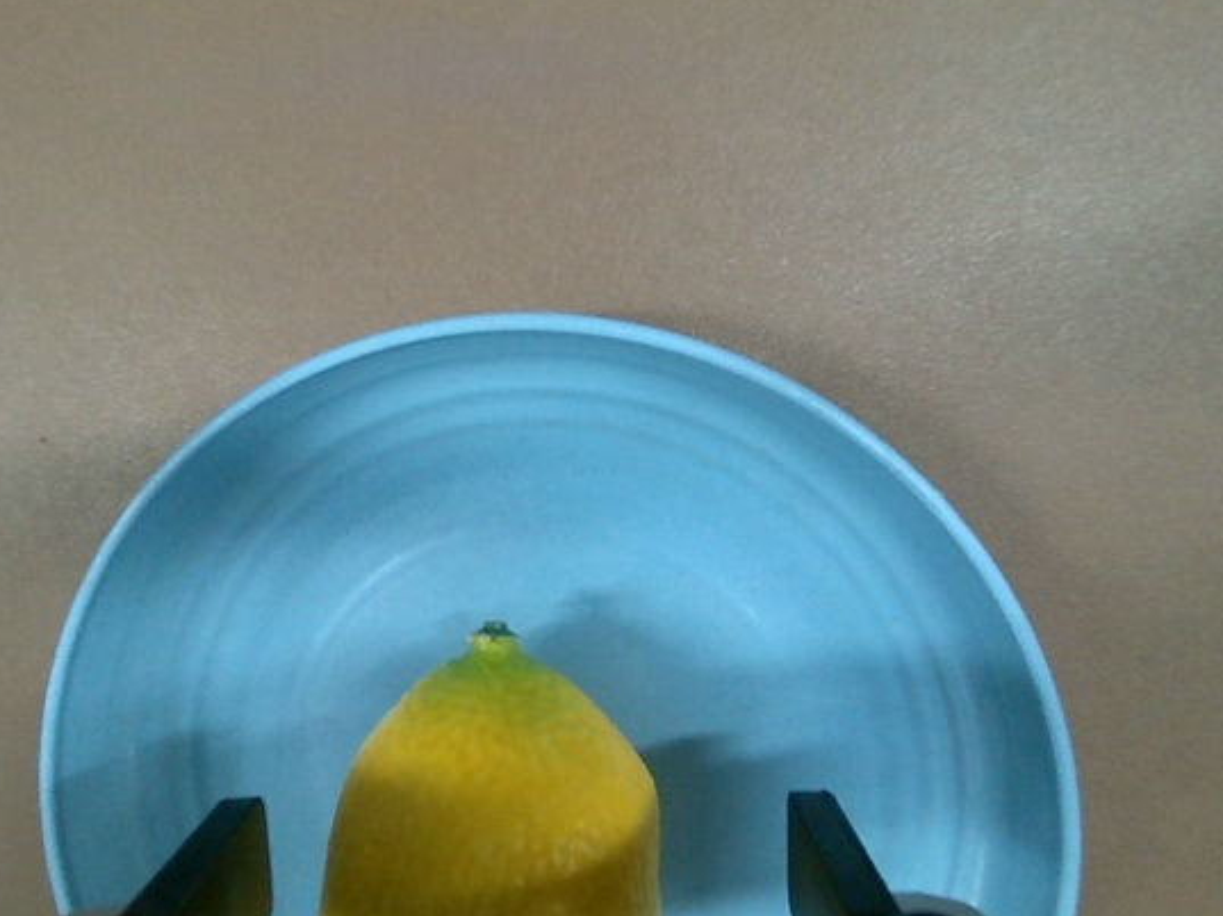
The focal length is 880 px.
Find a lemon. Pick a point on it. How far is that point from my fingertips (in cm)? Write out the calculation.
Where the fingertips would meet: at (530, 805), depth: about 16.4 cm
Lemon: at (493, 846), depth: about 13.2 cm
Forward = object depth - fingertip depth = 13.2 - 16.4 = -3.2 cm
Right of the fingertips: about -0.4 cm
Down from the fingertips: about -0.5 cm
Total distance = sqrt(forward^2 + right^2 + down^2) = sqrt((-3.2)^2 + (-0.4)^2 + (-0.5)^2) = 3.3 cm
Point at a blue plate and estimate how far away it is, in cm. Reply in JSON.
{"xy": [267, 550], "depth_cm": 18.3}
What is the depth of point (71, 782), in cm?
18.1
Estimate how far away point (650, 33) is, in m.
0.171
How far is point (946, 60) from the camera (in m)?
0.165
